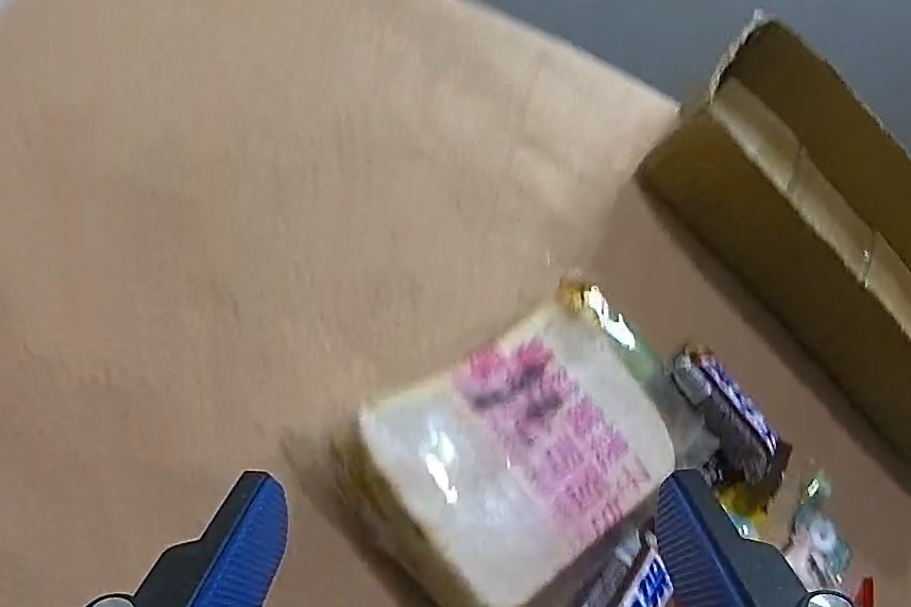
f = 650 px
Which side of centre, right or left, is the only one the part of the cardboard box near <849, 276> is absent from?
Left.
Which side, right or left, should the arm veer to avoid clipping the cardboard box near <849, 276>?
Left.
